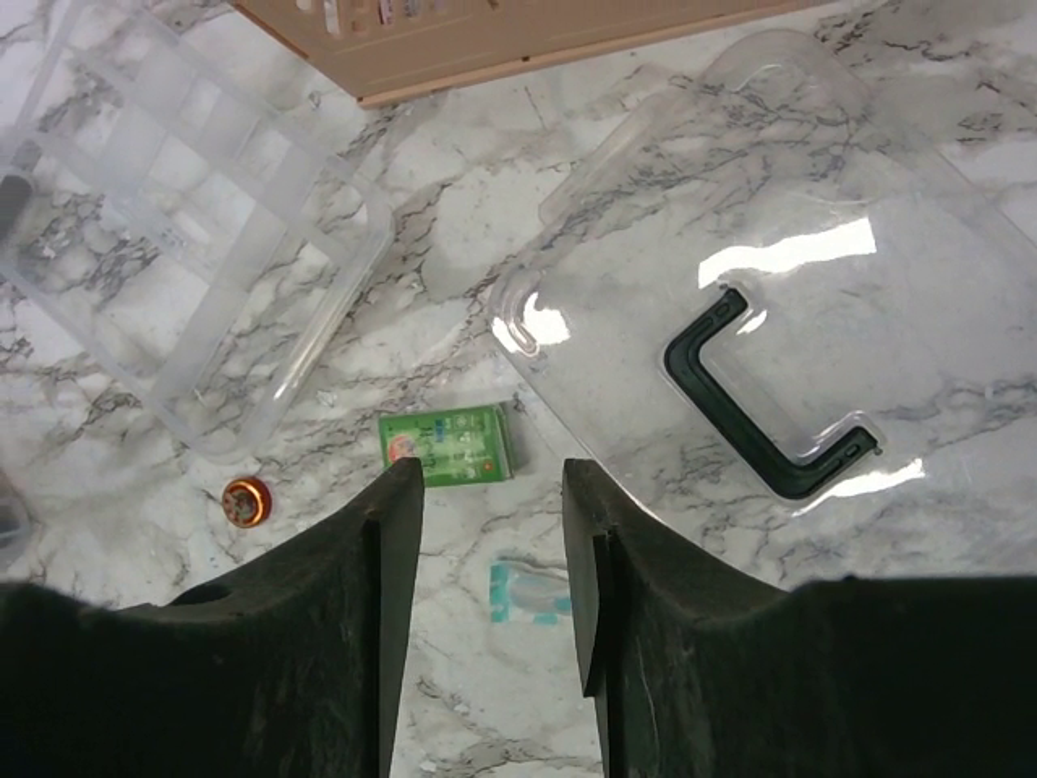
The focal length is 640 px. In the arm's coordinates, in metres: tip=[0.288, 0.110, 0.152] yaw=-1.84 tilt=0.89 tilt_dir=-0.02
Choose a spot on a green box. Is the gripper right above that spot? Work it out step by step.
Green box: pixel (462, 446)
Where the gripper would land: (592, 424)
Offset right in the image ≈ -0.052 m
Offset up in the image ≈ -0.009 m
Image right, in the arm's axes = (cos(yaw), sin(yaw)) = (cos(-1.84), sin(-1.84)) = (-0.266, -0.964)
Image up, in the arm's axes = (-sin(yaw), cos(yaw)) = (0.964, -0.266)
Move = offset right × image right + offset up × image up = -0.052 × (-0.266, -0.964) + (-0.009) × (0.964, -0.266) = (0.005, 0.053) m
Target = tip + move = (0.288, 0.110) + (0.005, 0.053) = (0.293, 0.163) m
Length of the move = √(0.005² + 0.053²) = 0.053 m
Lined up (within 0.02 m)? 0.053 ≥ 0.02, so no
